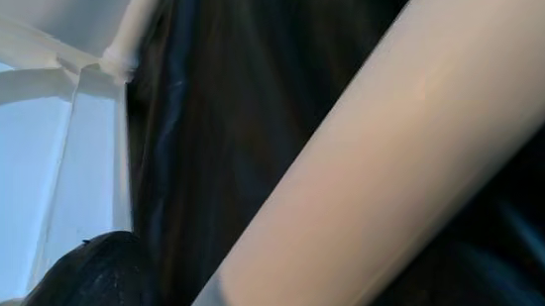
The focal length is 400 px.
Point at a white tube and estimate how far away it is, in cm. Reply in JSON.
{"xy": [451, 91], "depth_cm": 6.9}
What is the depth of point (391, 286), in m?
0.09
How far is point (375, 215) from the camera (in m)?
0.08
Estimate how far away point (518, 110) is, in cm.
6.8
